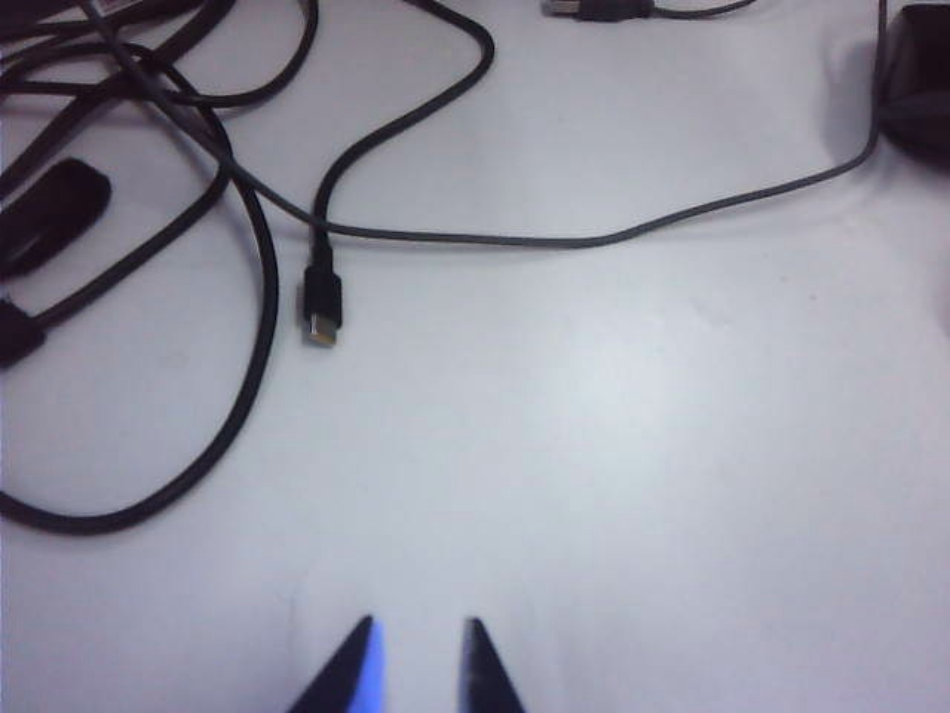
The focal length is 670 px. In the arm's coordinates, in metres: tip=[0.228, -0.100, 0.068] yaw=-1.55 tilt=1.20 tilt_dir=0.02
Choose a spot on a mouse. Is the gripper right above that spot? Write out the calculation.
Mouse: pixel (915, 92)
Spot straight below the gripper: below the image
Offset right in the image ≈ 0.151 m
Offset up in the image ≈ 0.187 m
Image right, in the arm's axes = (cos(yaw), sin(yaw)) = (cos(-1.55), sin(-1.55)) = (0.021, -1.000)
Image up, in the arm's axes = (-sin(yaw), cos(yaw)) = (1.000, 0.021)
Move = offset right × image right + offset up × image up = 0.151 × (0.021, -1.000) + 0.187 × (1.000, 0.021) = (0.190, -0.147) m
Goal = tip + move = (0.228, -0.100) + (0.190, -0.147) = (0.418, -0.247) m
Length of the move = √(0.190² + (-0.147)²) = 0.240 m
Lined up (within 0.02 m)? 0.240 ≥ 0.02, so no
